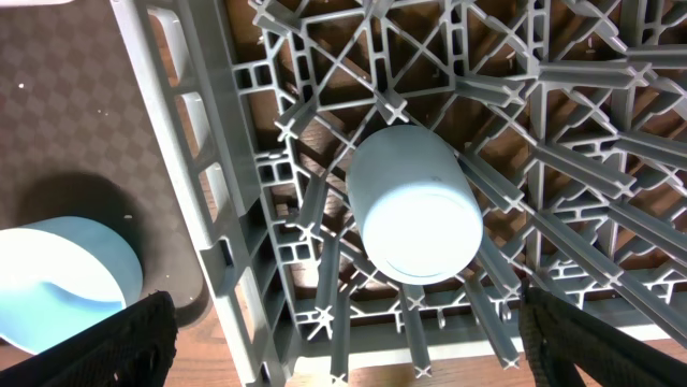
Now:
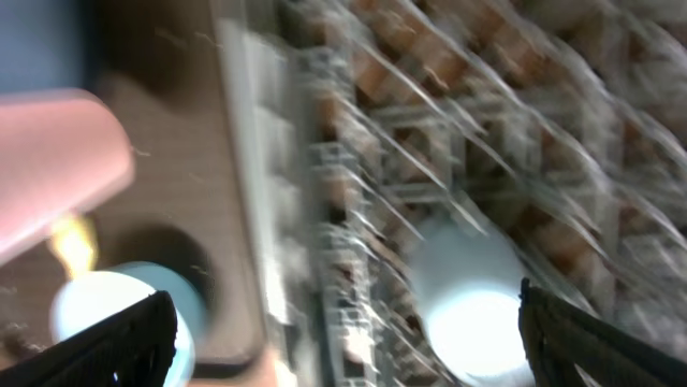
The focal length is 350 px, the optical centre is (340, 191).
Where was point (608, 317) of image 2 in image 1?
[540, 205]
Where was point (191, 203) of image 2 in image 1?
[96, 141]
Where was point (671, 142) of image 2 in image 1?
[595, 12]
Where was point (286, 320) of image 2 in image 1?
[206, 247]
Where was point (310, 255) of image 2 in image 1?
[232, 176]
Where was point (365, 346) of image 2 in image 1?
[311, 269]
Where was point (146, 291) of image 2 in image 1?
[58, 243]
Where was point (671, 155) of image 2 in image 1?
[595, 27]
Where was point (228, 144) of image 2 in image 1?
[124, 66]
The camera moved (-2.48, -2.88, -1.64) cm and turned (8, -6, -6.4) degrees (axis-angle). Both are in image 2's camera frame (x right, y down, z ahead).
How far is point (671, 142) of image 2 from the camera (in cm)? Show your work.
In image 1: (595, 12)
Lens distortion: small
Without the rotation = (595, 12) rotated by (-8, 6, 6.4) degrees = (656, 89)
Parallax in y = 89 - 142 = -53 px
Pixels from centre = 89 - 191 = -102 px
Depth = (focal length * move down - pixels from centre * move ahead) / parallax = (350 * (-2.88) - (-102) * (-1.64)) / (-53) = (-1008 - 167.28) / (-53) = -1175.28 / (-53) = 22.2 cm
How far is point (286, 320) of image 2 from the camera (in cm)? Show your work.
In image 1: (206, 247)
Lens distortion: small
Without the rotation = (206, 247) rotated by (-8, 6, 6.4) degrees = (235, 282)
Parallax in x = 235 - 286 = -51 px
Pixels from centre = 235 - 340 = -105 px
Depth = (focal length * move right - pixels from centre * move ahead) / parallax = (350 * (-2.48) - (-105) * (-1.64)) / (-51) = (-868 - 172.2) / (-51) = -1040.2 / (-51) = 20.4 cm
